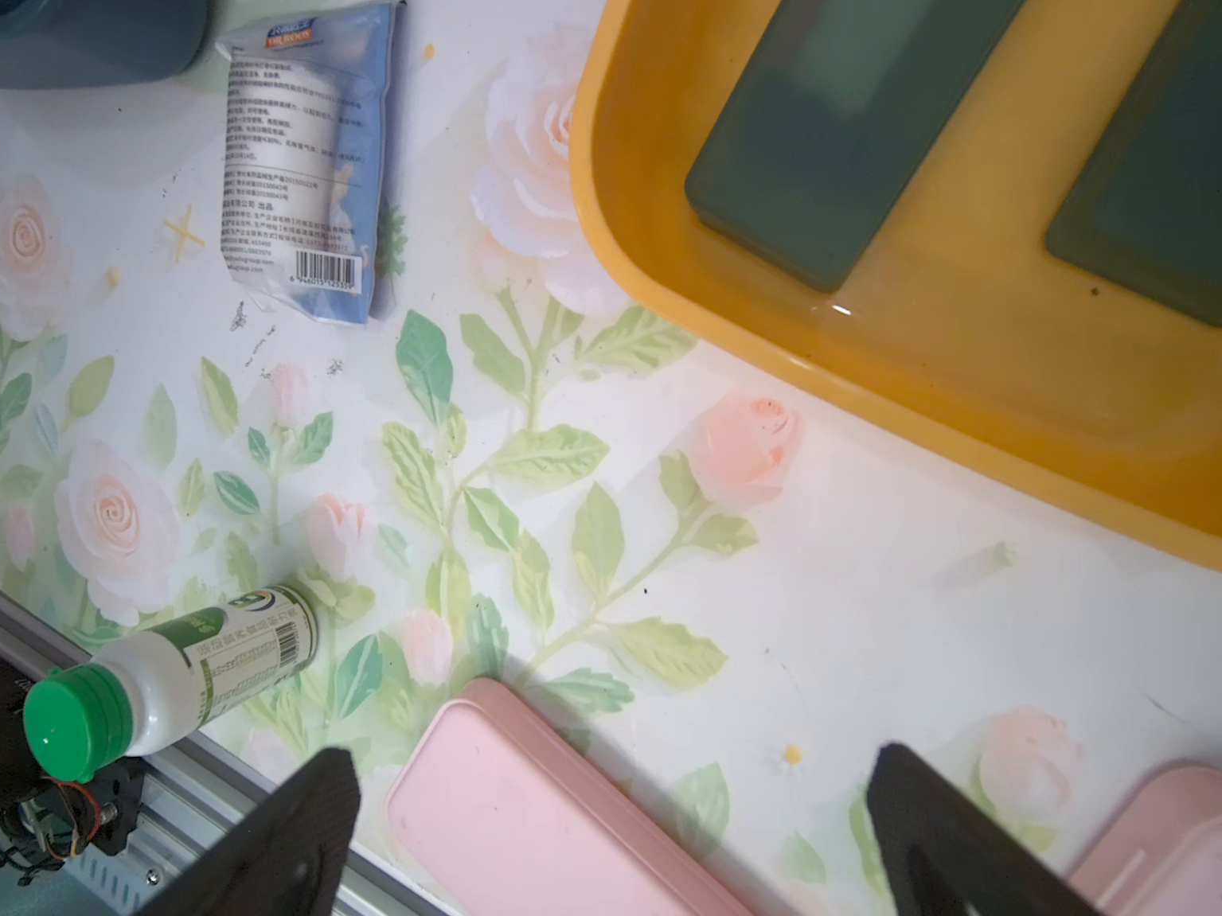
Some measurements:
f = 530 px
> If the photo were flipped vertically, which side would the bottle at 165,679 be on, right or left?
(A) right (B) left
(B) left
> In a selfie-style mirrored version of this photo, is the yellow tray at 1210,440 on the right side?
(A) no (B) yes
(A) no
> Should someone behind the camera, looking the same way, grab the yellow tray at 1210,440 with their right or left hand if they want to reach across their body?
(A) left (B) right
(A) left
